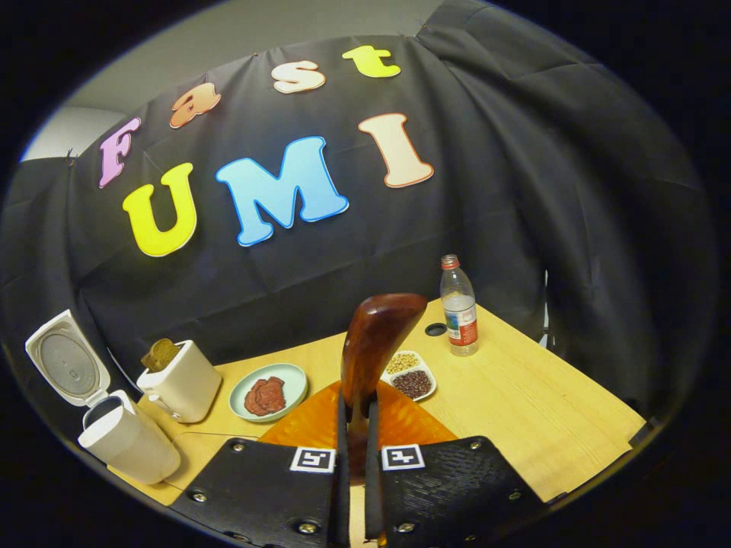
[INFO] the pale plate at x=294, y=383 to the point at x=485, y=197 straight line: 780 mm
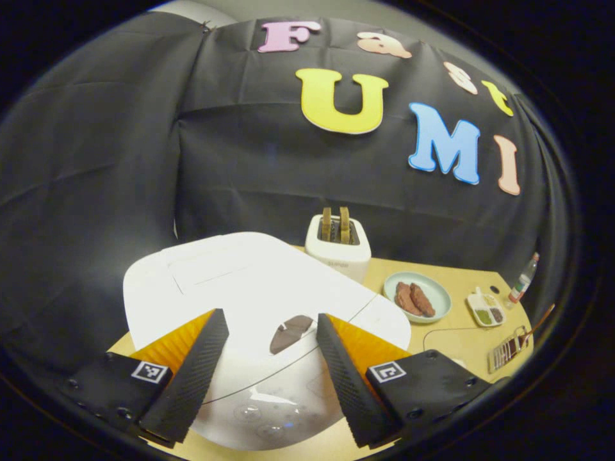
[INFO] the white toaster at x=337, y=246 to the point at x=177, y=113 straight line: 968 mm
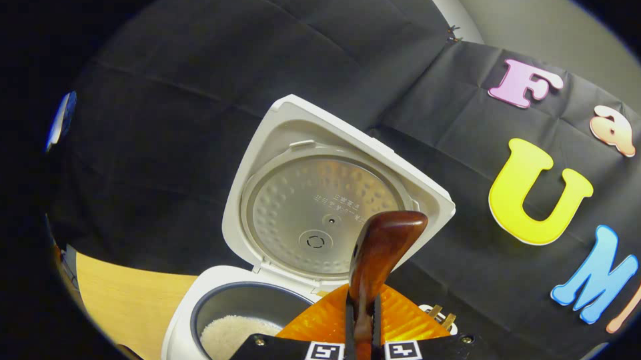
[INFO] the brown wooden spoon at x=381, y=249 to the toaster at x=438, y=313 straight line: 358 mm
